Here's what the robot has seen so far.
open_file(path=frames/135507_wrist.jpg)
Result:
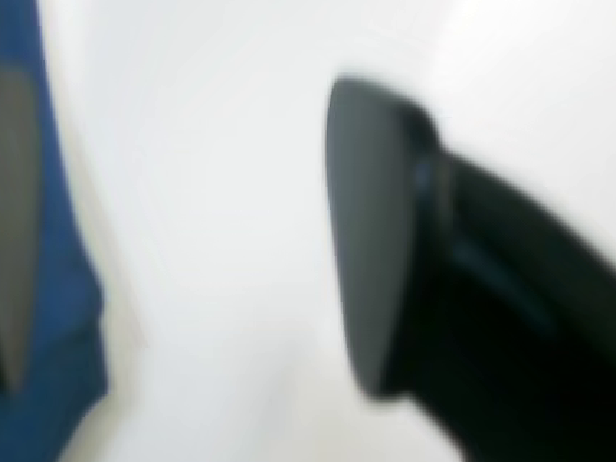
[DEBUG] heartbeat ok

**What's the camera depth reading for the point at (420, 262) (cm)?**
8.3 cm

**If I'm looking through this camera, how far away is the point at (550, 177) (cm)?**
28.1 cm

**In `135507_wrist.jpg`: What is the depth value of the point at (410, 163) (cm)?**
8.4 cm

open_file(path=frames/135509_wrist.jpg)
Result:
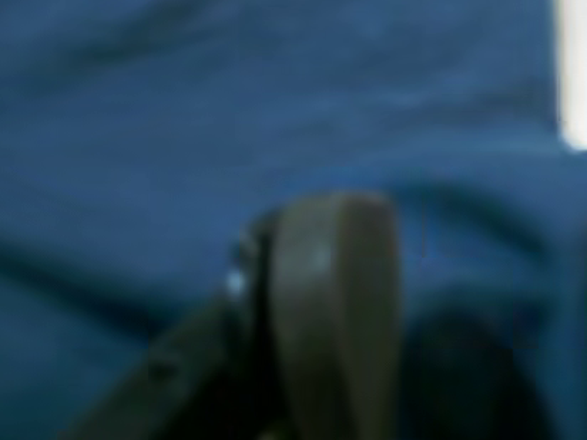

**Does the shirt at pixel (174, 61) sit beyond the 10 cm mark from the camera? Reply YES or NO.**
YES

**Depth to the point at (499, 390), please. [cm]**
13.8 cm

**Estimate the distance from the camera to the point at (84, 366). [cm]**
15.3 cm

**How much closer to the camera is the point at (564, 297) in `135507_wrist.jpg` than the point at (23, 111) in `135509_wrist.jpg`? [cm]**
10.2 cm

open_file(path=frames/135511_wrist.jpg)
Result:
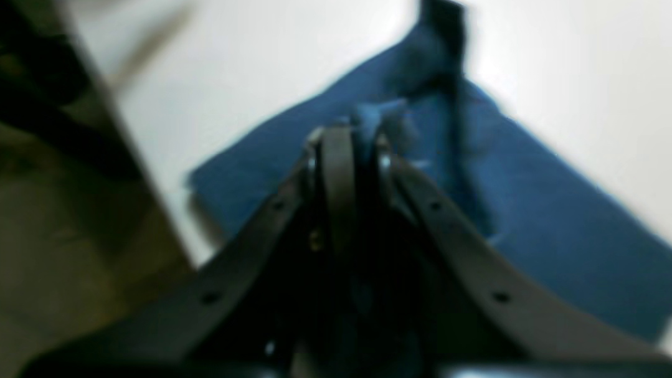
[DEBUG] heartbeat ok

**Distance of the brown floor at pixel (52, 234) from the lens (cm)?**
100.6 cm

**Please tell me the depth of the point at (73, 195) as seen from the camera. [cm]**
103.0 cm

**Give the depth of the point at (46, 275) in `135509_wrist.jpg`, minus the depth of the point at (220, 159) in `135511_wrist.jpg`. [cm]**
-3.3 cm

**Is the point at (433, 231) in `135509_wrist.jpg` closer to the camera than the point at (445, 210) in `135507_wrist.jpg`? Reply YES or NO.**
NO

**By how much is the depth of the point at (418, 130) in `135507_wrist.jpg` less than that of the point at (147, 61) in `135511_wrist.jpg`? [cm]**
14.8 cm

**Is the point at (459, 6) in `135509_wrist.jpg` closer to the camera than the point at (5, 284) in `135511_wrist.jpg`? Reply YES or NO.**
YES

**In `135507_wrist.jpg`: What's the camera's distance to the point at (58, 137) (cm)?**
19.8 cm

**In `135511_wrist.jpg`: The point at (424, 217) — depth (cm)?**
7.8 cm

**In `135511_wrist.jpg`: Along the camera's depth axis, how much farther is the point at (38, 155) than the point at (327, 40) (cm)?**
84.3 cm

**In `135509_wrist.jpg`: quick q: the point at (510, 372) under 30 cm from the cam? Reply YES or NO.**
YES

